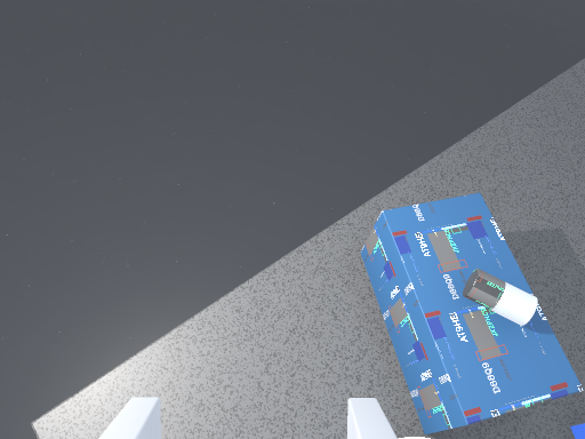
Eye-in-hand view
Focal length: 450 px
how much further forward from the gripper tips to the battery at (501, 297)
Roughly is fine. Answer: The forward offset of the battery at (501, 297) from the gripper's fingertips along the gripper's pointing direction is 20 cm.
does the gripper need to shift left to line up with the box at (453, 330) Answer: no
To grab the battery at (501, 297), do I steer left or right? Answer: The battery at (501, 297) is positioned to the gripper's right.
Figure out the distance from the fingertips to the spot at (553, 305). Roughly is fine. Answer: The gap from the gripper tips to the spot at (553, 305) is around 45 cm.
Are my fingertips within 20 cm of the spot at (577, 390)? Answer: no
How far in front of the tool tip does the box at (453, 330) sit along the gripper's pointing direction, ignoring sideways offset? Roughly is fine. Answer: Looking down the gripper's axis, the fingertips are behind the box at (453, 330) by 21 cm.
